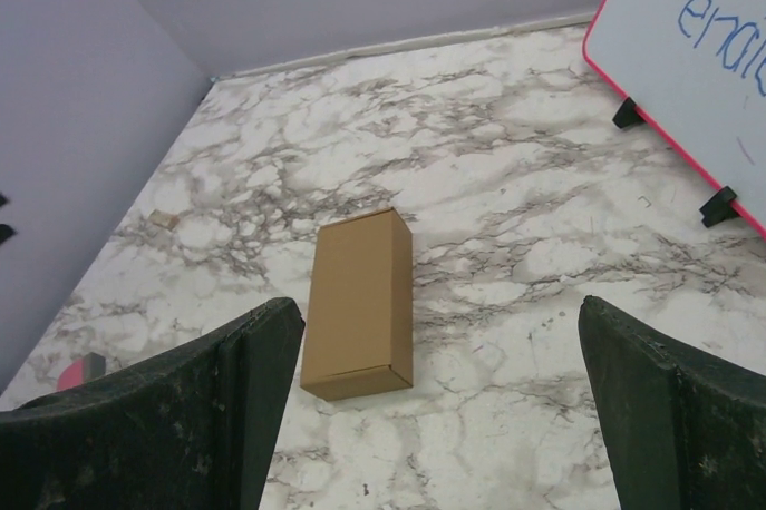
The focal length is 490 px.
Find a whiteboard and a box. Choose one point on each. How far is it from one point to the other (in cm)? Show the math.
Whiteboard: pixel (765, 65), depth ≈ 39.1 cm
Box: pixel (358, 336), depth ≈ 44.1 cm
Gap across the image ≈ 41.2 cm
Depth gap = 44.1 - 39.1 = 5.0 cm
Straight-line distance = √(gap across the image² + depth gap²) = √(41.2² + 5.0²) = 41.5 cm
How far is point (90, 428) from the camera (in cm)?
6.4
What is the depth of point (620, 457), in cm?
11.3
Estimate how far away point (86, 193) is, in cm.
78.7
